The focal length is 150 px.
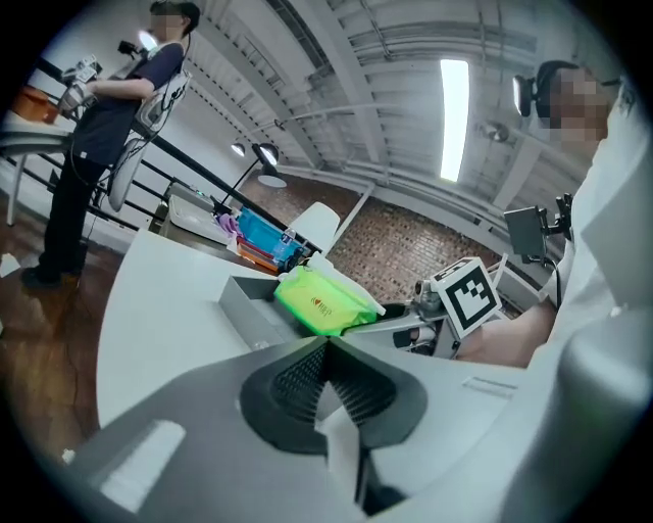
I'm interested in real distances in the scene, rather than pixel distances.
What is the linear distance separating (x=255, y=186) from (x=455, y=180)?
17.233ft

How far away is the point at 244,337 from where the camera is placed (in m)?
0.19

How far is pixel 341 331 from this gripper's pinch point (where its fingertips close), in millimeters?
71

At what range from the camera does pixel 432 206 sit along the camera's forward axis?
2.13 metres

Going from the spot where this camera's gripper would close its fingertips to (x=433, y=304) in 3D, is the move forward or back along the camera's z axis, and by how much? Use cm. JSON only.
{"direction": "forward", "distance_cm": 4.4}

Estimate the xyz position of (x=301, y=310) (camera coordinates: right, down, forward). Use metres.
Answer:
(-0.033, 0.061, 0.191)

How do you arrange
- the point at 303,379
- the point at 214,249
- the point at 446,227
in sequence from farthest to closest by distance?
the point at 446,227, the point at 214,249, the point at 303,379

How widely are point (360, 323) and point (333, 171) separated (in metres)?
3.79

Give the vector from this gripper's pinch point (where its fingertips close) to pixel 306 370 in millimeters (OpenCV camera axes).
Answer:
(-20, 9, -32)

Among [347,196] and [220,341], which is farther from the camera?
[347,196]

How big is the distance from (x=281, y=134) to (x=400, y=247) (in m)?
3.96

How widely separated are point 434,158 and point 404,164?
555mm

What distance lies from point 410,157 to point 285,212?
281.6cm

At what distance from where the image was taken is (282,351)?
0.08m

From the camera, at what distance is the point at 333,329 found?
0.18 m

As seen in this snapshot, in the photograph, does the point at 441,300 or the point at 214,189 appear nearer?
the point at 441,300

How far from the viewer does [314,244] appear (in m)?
0.66

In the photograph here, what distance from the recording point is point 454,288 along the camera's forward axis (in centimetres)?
13.1

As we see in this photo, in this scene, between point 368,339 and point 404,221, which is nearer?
point 368,339

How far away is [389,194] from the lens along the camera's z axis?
8.229 feet

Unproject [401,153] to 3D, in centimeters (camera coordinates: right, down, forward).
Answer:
(118.5, -172.9, 205.1)

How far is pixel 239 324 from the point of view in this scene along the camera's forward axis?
0.657 ft

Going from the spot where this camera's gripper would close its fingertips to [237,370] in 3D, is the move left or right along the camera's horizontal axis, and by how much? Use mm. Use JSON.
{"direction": "left", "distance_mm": 49}

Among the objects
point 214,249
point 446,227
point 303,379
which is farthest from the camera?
point 446,227

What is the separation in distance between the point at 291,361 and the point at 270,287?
27.9 cm

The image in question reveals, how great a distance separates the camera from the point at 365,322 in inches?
7.15

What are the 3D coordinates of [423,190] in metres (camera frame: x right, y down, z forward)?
(1.431, -1.058, 1.969)
